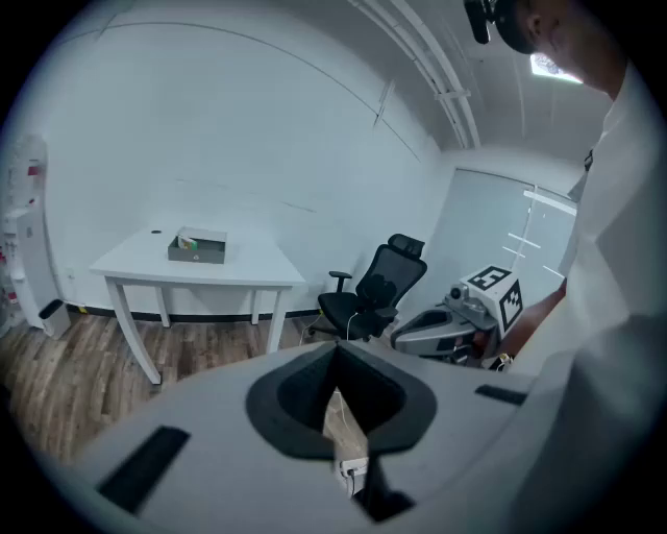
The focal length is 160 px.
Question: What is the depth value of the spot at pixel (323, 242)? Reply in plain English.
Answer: The estimated depth of the spot at pixel (323, 242) from the camera is 129.3 cm.

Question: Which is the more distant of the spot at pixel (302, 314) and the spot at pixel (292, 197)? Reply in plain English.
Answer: Of the spot at pixel (302, 314) and the spot at pixel (292, 197), the more remote from the camera is the spot at pixel (302, 314).

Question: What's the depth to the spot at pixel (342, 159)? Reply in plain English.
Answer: Measured from the camera, the spot at pixel (342, 159) is 105.7 cm away.

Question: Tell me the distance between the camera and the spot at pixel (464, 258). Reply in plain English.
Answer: From the look of it, the spot at pixel (464, 258) is 148.0 cm from the camera.

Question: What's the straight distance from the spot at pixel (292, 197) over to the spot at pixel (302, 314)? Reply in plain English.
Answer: distance from the spot at pixel (292, 197) to the spot at pixel (302, 314) is roughly 108.1 cm

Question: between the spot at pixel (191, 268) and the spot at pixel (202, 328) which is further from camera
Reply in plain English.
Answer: When the spot at pixel (191, 268) and the spot at pixel (202, 328) are compared by camera distance, the farther is the spot at pixel (202, 328).

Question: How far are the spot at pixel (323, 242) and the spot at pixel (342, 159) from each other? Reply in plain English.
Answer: Between the spot at pixel (323, 242) and the spot at pixel (342, 159), the distance is 67.6 cm.

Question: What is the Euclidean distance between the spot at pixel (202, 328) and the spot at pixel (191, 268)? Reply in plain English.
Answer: A straight line from the spot at pixel (202, 328) to the spot at pixel (191, 268) would be 84.3 cm long.

